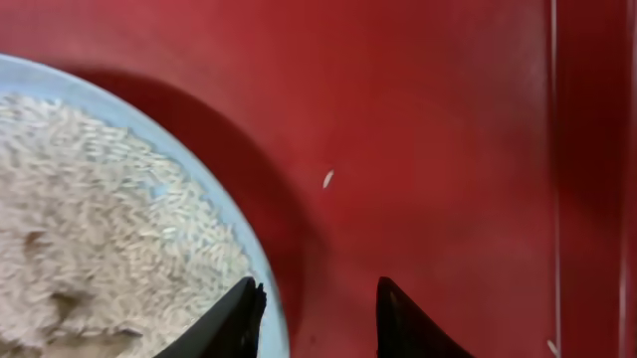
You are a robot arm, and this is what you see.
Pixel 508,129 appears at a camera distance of 0.10 metres.
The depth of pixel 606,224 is 0.10 metres.
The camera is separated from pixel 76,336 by 0.11 metres.
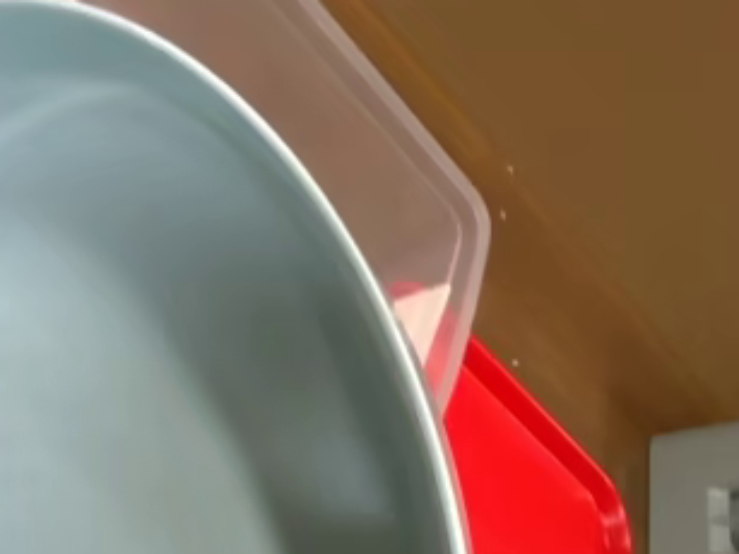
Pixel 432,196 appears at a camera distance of 0.40 metres.
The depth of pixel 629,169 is 0.64 metres.
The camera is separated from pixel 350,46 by 0.37 metres.
